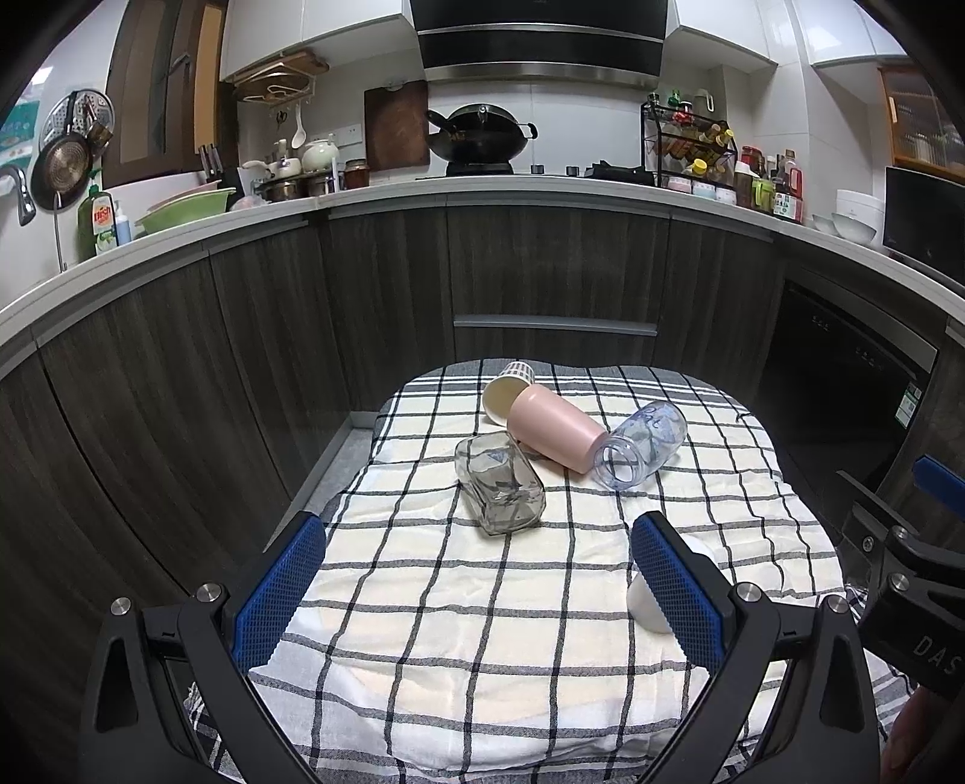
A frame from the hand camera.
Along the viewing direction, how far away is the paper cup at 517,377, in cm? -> Maybe 47.4 cm.
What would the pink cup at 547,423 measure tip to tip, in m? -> Roughly 0.112 m.
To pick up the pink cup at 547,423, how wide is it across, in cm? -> Just about 6.8 cm.
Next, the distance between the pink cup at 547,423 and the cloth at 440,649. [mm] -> About 266 mm apart.
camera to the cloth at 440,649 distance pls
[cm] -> Somewhere near 24.8 cm.
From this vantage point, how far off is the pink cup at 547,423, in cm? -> About 41.7 cm from the camera.
